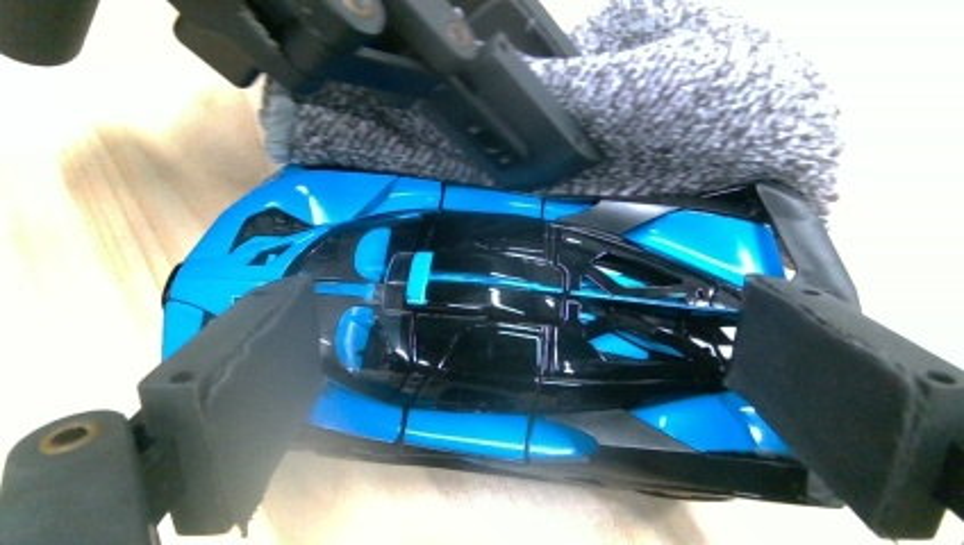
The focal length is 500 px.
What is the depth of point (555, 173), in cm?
11.3
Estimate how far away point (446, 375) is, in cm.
9.4
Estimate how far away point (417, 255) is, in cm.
10.0
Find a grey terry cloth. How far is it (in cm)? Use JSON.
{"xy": [701, 105], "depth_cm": 10.6}
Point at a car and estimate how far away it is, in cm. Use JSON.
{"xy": [530, 312], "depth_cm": 9.3}
